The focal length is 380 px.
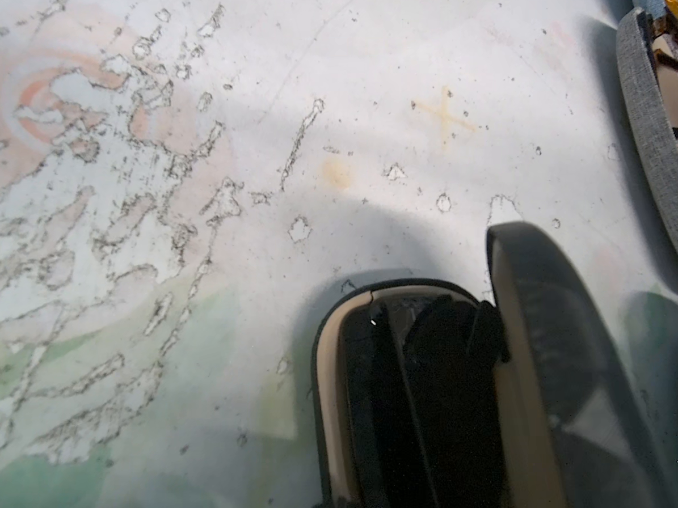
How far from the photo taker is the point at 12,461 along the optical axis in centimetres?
8.1

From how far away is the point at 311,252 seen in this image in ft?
0.414

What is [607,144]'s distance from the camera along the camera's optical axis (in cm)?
21.2

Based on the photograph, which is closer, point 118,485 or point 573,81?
point 118,485

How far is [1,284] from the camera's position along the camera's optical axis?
3.62 inches

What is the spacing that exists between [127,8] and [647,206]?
252mm

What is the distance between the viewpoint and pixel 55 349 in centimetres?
9.1

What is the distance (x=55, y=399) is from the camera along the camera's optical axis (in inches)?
3.47

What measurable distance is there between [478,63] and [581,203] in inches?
3.15

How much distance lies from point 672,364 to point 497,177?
0.395 ft

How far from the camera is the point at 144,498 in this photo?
88 millimetres

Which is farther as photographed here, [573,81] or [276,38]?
[573,81]

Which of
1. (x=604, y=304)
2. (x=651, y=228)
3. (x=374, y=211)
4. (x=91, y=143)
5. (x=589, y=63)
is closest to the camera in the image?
(x=91, y=143)

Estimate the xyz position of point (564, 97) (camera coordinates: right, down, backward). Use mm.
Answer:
(118, -76, -210)

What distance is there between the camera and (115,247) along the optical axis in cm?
10.4

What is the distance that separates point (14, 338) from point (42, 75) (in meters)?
0.070

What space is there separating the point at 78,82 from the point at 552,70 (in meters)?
0.218

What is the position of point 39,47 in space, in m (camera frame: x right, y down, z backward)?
(-0.086, -0.055, -0.114)

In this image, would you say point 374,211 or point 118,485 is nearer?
point 118,485

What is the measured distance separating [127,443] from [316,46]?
14.1cm

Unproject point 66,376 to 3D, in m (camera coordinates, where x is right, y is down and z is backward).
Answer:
(-0.067, 0.028, -0.090)

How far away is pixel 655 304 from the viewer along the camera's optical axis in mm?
187

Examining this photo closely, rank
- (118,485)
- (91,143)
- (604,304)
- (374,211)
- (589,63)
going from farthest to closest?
(589,63) > (604,304) > (374,211) > (91,143) > (118,485)
